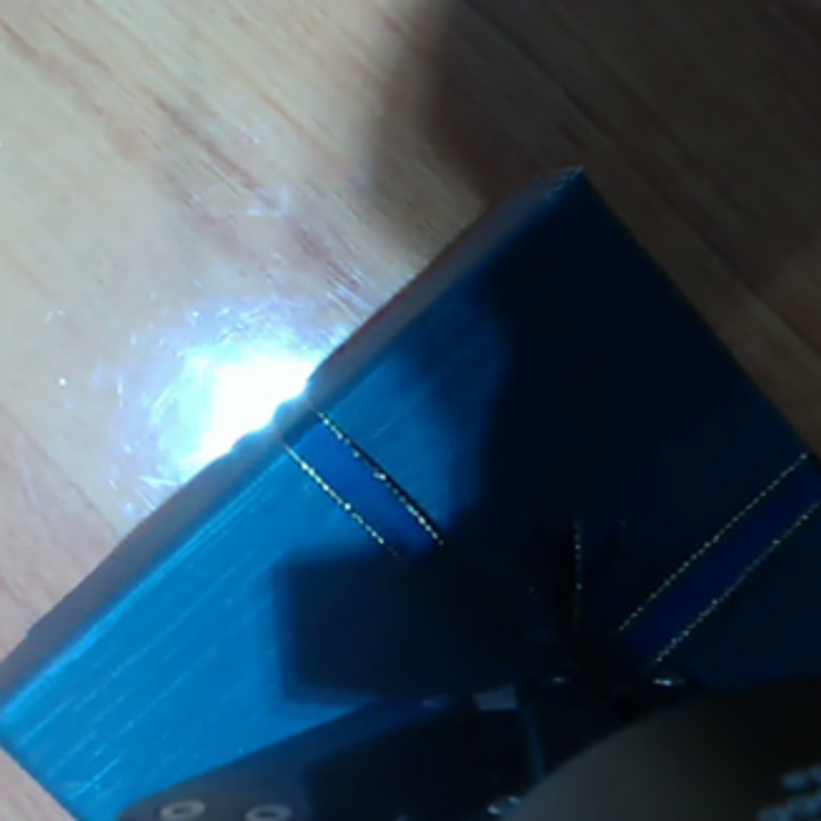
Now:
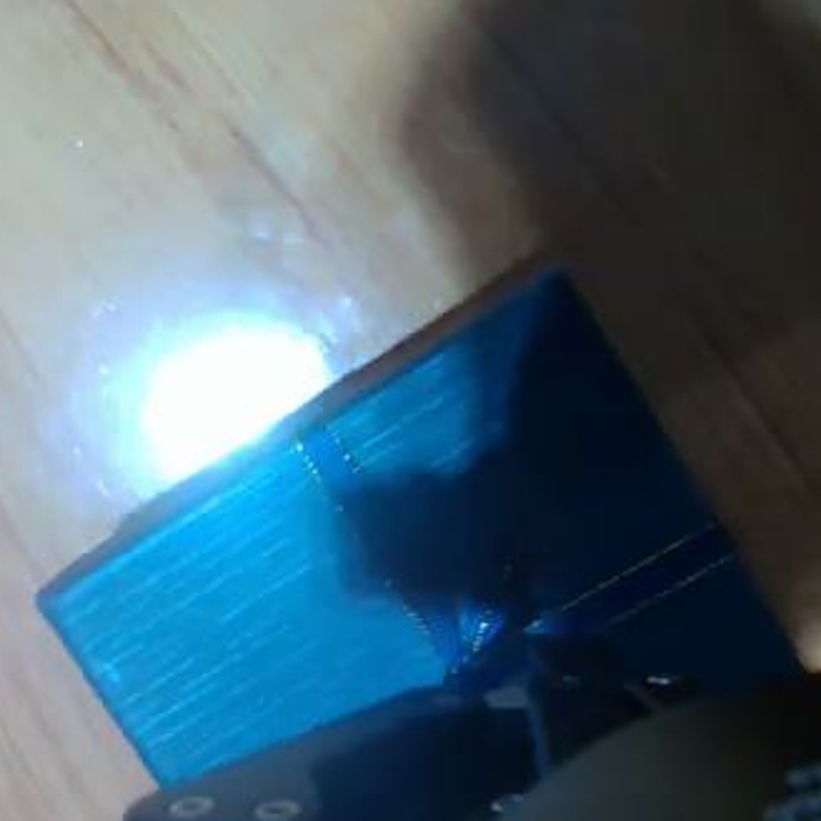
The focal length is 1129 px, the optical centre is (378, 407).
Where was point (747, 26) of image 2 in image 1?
out of view
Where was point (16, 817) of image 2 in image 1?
out of view
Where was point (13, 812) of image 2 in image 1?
out of view
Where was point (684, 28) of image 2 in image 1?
out of view
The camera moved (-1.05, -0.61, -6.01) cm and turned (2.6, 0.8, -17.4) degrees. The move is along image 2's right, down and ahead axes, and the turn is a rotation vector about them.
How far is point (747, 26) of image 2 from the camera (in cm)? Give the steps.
Same point in image 1: out of view, so can't triangulate
Depth by eye ~ 32.6 cm
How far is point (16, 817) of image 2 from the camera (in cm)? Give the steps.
Same point in image 1: out of view, so can't triangulate
Depth by eye ~ 35.0 cm
